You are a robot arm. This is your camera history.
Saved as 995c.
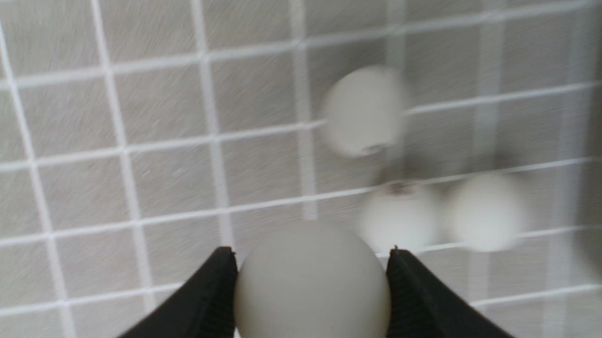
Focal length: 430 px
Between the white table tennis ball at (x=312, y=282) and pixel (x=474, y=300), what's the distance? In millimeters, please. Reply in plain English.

~199 mm

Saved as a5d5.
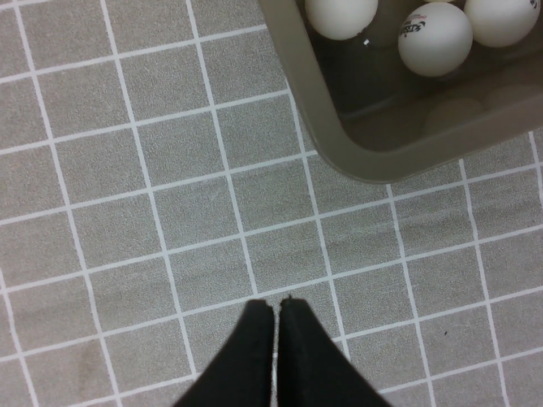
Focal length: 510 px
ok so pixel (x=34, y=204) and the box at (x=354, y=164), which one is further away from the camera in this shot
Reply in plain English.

Probably pixel (x=34, y=204).

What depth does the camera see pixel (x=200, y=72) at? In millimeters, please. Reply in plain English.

Roughly 299 mm from the viewpoint.

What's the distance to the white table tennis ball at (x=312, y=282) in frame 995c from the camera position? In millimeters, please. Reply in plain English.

98 mm from the camera.

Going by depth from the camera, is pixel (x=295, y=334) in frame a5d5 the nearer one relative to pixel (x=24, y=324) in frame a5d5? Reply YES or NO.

YES

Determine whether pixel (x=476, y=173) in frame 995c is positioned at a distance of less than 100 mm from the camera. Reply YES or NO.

NO

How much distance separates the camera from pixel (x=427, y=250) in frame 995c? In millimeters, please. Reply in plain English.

251 mm, roughly.

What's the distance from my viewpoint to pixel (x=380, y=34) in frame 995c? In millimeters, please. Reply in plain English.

I'd estimate 222 mm.

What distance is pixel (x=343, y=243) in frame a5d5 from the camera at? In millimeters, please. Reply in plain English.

313 mm, roughly.

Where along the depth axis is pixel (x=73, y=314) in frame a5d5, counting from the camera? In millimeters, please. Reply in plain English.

299 mm.

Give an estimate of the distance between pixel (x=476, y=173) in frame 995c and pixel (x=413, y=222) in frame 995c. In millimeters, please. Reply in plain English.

My estimate is 45 mm.

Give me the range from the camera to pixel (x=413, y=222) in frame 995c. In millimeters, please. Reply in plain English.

Looks like 247 mm.

